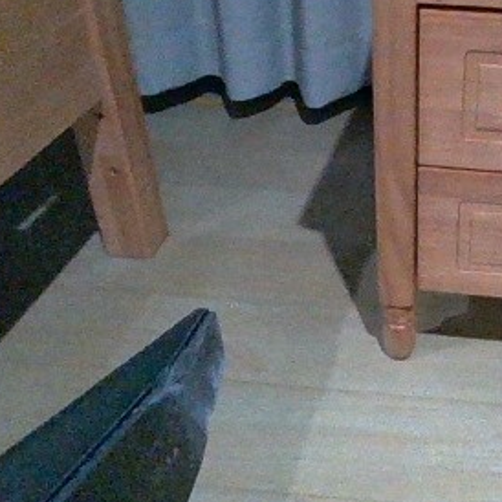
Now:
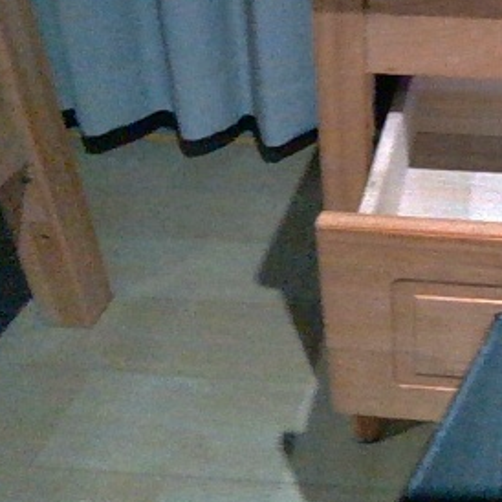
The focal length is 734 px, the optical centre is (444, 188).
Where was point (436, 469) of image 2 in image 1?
on the gripper
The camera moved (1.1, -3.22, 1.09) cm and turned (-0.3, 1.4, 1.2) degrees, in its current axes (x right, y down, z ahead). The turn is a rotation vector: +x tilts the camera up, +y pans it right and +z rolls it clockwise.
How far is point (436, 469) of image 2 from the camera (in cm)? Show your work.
Match in image 1: it moves with the camera, so can't triangulate
Depth by eye ≈ 6.9 cm
